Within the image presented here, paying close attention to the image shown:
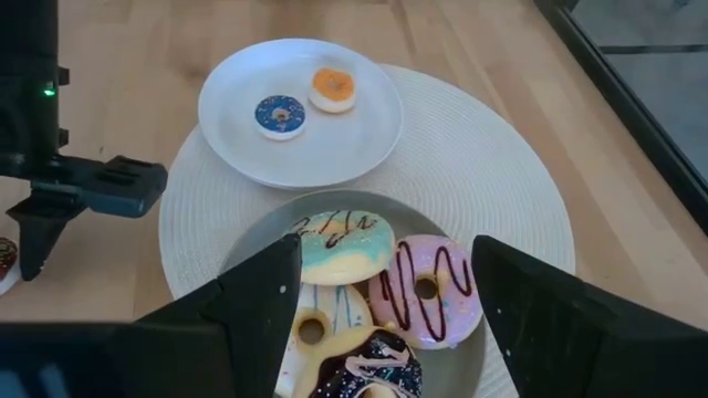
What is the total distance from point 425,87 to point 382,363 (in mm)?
314

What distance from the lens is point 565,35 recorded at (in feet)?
1.647

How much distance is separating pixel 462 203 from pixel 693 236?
0.234 m

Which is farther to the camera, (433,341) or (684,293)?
(684,293)

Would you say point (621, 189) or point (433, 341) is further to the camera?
point (621, 189)

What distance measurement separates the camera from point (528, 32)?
50.6 cm

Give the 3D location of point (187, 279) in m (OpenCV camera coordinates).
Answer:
(-0.124, 0.060, 0.266)

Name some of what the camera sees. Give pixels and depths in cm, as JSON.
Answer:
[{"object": "grey plate", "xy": [257, 234], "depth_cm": 27.1}, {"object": "white plate", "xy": [365, 133], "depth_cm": 35.7}, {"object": "small purple donut", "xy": [279, 114], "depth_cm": 34.2}]

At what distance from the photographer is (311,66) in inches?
15.51

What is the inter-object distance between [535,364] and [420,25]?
492 mm

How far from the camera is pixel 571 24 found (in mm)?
504

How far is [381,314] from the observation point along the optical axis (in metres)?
0.241

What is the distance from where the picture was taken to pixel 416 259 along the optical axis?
25.9 centimetres

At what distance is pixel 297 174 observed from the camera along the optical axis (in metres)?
0.320

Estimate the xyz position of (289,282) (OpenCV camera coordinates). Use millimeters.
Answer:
(-17, 22, 93)

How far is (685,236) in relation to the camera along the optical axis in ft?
1.136

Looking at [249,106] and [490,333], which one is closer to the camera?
[490,333]

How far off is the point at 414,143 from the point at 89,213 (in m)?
0.294
